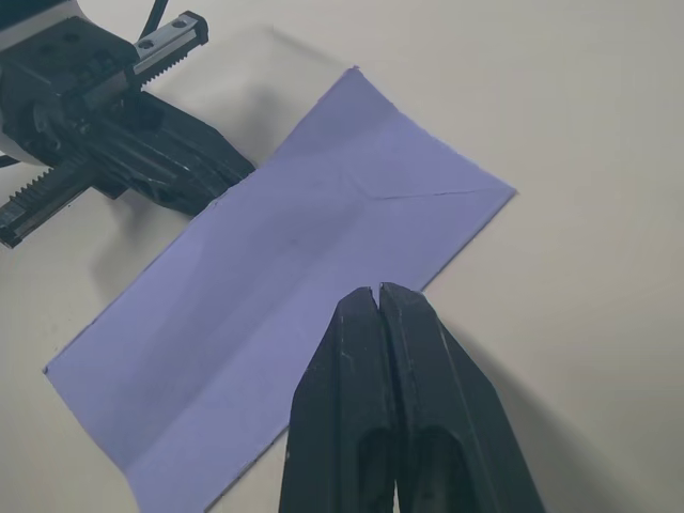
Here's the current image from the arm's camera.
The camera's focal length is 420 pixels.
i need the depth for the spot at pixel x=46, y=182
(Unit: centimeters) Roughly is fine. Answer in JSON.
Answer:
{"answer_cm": 15}
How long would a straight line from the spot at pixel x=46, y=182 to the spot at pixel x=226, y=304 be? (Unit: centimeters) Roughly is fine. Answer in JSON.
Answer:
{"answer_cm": 8}
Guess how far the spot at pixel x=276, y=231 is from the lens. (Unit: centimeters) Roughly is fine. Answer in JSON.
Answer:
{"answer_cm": 15}
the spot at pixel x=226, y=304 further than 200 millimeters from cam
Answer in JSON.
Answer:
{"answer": false}
